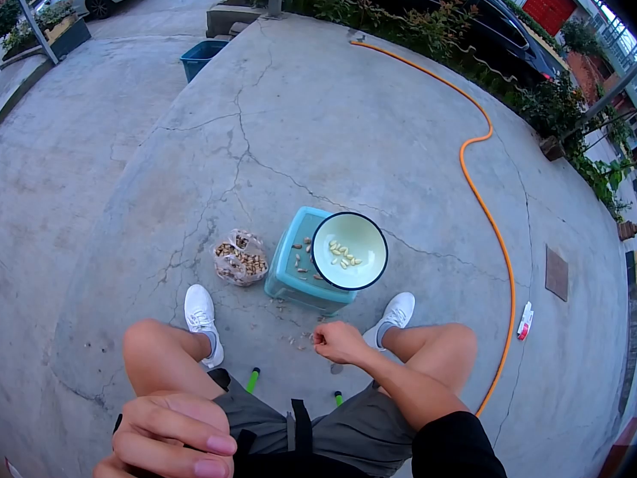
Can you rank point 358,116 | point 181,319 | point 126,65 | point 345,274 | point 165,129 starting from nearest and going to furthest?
point 345,274 → point 181,319 → point 165,129 → point 358,116 → point 126,65

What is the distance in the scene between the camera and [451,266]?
1092 millimetres

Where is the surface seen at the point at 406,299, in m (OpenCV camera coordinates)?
(0.341, 0.229, 0.961)

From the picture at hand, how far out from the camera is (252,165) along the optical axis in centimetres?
105.4

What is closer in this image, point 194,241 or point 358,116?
point 194,241

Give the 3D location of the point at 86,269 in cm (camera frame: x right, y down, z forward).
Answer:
(-100.2, 13.5, 81.5)

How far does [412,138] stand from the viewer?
4.176 ft

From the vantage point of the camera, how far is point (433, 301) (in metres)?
1.04

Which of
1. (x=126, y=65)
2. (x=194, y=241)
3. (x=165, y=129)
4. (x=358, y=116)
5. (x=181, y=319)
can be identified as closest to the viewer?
(x=181, y=319)

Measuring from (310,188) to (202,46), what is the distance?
170.6 centimetres

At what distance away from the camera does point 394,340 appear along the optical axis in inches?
26.78

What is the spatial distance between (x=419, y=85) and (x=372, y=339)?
156.6 centimetres

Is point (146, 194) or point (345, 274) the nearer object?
point (345, 274)

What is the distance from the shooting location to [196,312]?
2.598 feet

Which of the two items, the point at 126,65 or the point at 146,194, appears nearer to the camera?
the point at 146,194

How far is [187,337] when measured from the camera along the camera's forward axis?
19.58 inches

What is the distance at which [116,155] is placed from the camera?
1.45 metres

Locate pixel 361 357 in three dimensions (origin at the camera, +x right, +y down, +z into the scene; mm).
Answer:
(83, 216, 449)

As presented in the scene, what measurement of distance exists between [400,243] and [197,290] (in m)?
0.81

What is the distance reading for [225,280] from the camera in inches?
35.04

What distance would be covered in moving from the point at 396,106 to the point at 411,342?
1.27 m

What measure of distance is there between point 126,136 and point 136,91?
638mm

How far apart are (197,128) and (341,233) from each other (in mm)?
890
